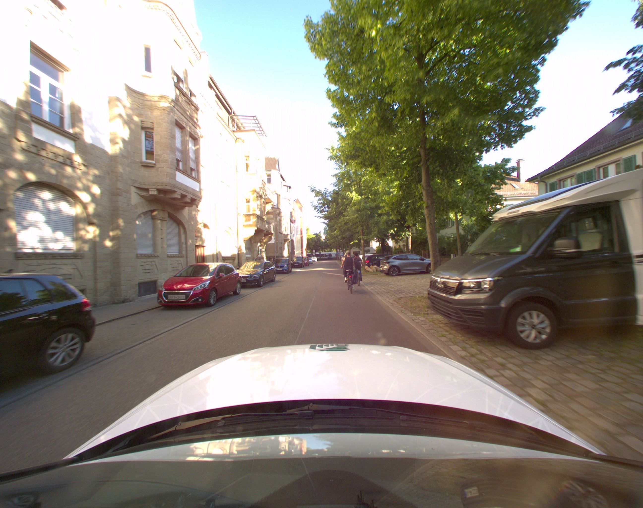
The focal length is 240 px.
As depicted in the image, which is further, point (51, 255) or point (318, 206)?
point (318, 206)

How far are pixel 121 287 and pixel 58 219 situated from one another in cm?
273

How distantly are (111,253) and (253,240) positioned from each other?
602 inches

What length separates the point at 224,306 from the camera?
8.45m

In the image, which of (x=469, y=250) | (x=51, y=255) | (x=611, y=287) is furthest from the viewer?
(x=51, y=255)

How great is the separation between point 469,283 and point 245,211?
20071 mm

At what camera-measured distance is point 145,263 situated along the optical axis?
9881 mm

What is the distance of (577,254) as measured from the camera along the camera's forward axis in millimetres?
3728

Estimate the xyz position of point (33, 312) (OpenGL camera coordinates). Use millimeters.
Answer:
(-3973, -799, -3264)

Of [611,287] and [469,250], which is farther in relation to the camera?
[469,250]

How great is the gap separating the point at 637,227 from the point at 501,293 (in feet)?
7.08

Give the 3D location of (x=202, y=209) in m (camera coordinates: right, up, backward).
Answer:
(-7.52, 2.59, -14.61)

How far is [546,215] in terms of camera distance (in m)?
4.02

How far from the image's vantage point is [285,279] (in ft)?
61.8

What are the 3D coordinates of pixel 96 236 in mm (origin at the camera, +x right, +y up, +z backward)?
(-7724, 536, -8086)

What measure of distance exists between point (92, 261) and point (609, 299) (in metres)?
12.7

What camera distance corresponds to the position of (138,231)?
9828 millimetres

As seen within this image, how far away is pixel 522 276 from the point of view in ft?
12.1

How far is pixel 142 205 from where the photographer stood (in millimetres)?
9717

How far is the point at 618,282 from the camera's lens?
3.58m

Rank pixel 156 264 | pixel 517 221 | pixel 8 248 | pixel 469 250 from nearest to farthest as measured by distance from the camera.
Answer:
pixel 517 221 < pixel 469 250 < pixel 8 248 < pixel 156 264

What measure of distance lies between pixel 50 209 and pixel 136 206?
2.53 metres

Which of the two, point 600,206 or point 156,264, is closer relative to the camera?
point 600,206
